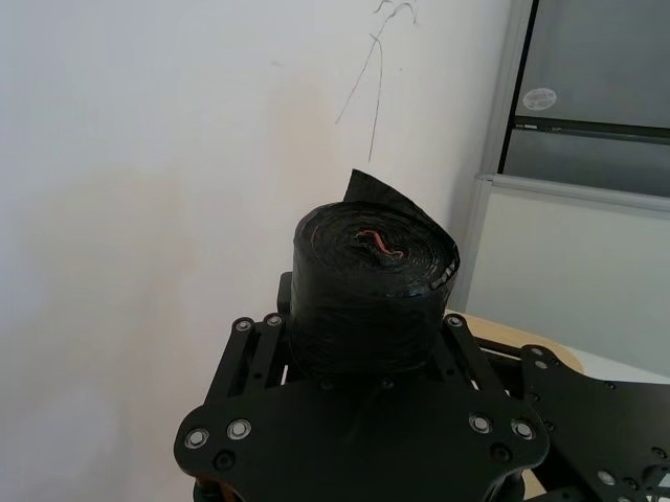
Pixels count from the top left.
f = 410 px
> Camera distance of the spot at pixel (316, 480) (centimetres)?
Approximately 10.0 centimetres.
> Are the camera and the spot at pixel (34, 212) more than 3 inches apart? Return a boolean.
True
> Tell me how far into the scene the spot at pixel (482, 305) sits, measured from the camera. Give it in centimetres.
Approximately 114.2 centimetres.
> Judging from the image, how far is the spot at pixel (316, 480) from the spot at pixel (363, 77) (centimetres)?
Approximately 37.6 centimetres.
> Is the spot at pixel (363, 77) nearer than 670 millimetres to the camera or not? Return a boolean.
True
